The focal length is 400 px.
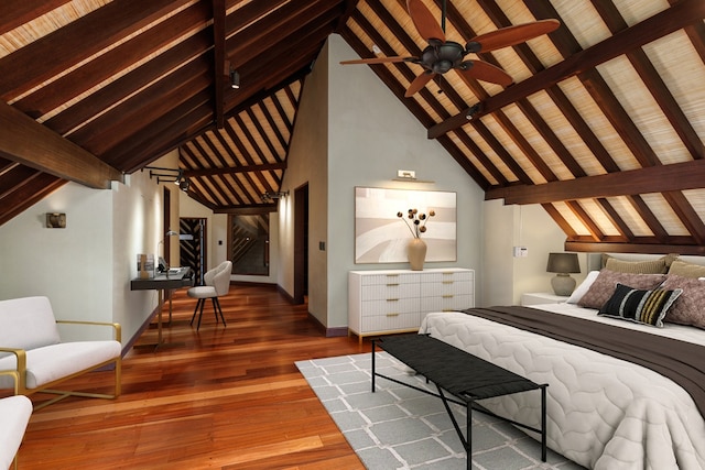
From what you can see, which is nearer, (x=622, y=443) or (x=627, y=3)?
(x=622, y=443)

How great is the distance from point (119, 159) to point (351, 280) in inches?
111

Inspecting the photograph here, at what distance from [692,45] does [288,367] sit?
412cm

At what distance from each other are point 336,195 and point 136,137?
2337 millimetres

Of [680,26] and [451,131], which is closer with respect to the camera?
[680,26]

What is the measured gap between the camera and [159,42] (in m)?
2.22

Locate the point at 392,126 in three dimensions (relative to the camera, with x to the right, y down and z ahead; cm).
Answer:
(54, -148, 535)

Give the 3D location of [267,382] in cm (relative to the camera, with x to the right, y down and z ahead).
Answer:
(-74, 128, 344)

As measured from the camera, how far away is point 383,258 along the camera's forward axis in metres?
5.24

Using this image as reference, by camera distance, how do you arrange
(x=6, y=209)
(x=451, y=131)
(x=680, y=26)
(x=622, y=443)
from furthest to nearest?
(x=451, y=131) → (x=6, y=209) → (x=680, y=26) → (x=622, y=443)

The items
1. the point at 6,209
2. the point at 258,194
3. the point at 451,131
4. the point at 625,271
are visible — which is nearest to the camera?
the point at 6,209

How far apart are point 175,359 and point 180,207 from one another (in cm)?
701

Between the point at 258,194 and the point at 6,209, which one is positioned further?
the point at 258,194

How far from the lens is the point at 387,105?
533 cm

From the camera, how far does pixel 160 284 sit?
448 centimetres

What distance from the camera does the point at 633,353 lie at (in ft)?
7.48

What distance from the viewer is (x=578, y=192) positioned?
4434mm

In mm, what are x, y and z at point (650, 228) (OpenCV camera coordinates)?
(3256, -72, 4316)

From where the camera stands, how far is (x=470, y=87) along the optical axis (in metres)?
4.39

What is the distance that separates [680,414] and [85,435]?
131 inches

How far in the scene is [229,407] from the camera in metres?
2.94

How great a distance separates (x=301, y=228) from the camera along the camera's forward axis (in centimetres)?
710

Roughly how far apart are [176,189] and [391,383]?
23.8 feet
